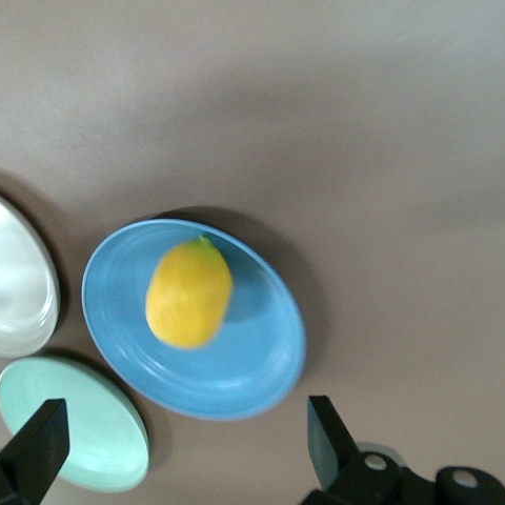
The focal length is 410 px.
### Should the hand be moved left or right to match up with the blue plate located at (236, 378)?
right

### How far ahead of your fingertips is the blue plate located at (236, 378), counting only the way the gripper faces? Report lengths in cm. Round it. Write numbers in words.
twenty centimetres

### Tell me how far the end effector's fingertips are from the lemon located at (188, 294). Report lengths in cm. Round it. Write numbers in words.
thirteen centimetres

